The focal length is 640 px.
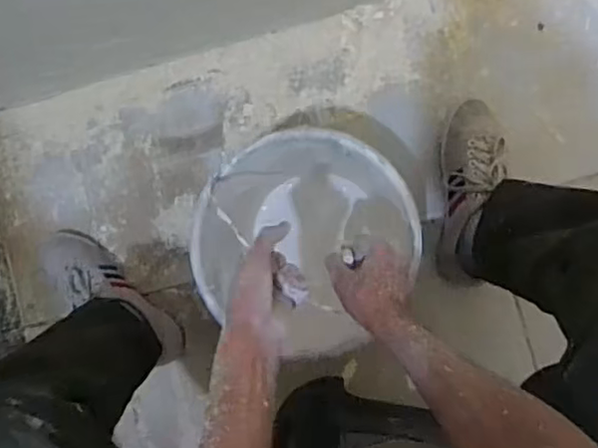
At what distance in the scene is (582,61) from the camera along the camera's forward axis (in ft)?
3.104

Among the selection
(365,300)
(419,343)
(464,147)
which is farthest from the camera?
(464,147)

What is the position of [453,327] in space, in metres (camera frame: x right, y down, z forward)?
(0.227, 0.150, 0.939)

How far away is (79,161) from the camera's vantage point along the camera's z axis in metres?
1.045

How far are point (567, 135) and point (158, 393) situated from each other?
2.456 ft

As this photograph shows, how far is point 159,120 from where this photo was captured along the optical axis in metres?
1.038

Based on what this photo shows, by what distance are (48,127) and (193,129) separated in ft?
0.805

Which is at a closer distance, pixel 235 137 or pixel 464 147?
pixel 464 147

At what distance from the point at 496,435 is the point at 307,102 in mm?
668

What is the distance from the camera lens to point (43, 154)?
105.5cm

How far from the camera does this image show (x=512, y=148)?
96.1 cm

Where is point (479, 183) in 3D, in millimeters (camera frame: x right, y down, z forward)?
(249, -56, 879)

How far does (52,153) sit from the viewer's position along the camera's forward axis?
1.056 meters

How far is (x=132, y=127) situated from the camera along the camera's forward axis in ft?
3.423

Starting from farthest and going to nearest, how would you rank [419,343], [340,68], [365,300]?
1. [340,68]
2. [365,300]
3. [419,343]

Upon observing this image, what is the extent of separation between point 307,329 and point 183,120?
0.382 meters

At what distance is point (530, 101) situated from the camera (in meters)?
0.959

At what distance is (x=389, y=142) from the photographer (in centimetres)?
97.8

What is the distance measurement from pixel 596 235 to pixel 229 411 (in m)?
0.315

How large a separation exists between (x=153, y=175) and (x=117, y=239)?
11.7cm

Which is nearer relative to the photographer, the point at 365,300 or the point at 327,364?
the point at 365,300

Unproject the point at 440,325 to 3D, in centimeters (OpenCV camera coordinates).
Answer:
(20.7, 14.8, 94.5)

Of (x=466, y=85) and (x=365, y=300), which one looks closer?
(x=365, y=300)
